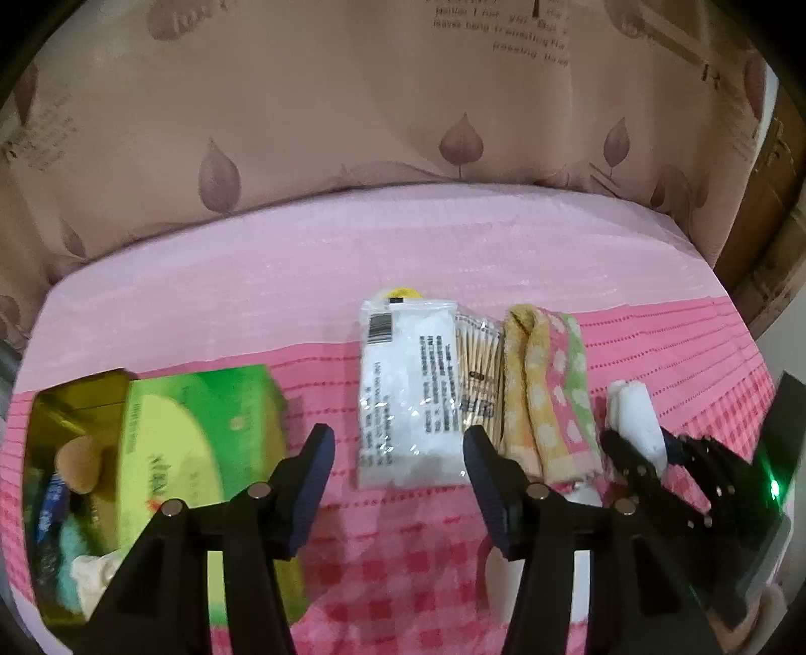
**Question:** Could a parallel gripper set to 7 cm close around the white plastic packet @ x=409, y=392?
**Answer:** yes

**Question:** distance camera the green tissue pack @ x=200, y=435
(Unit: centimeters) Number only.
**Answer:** 11.8

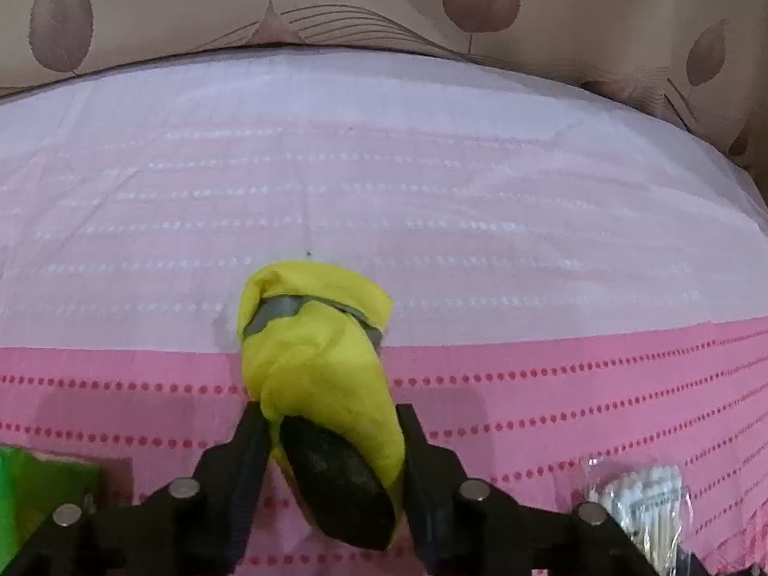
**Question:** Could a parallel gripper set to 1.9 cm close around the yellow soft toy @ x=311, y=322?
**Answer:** no

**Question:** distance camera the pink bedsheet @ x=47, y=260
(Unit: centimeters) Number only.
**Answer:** 15.0

